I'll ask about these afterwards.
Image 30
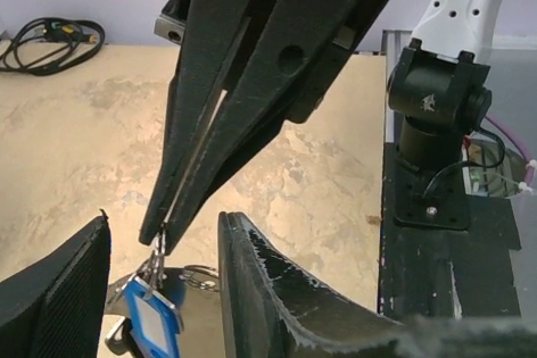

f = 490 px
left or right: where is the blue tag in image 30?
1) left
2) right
1

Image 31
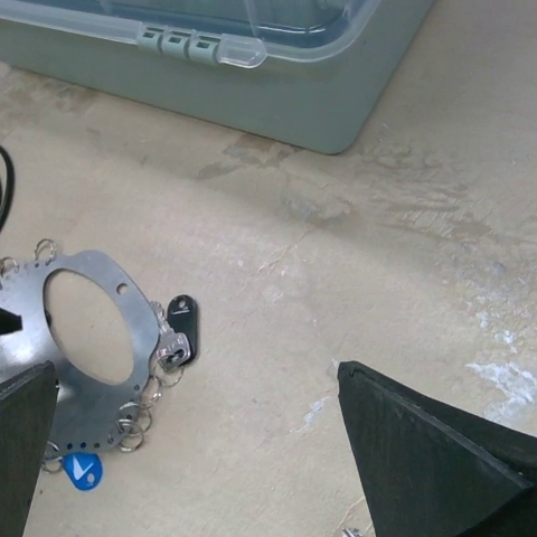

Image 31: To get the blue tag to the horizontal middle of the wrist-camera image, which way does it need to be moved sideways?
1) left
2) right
2

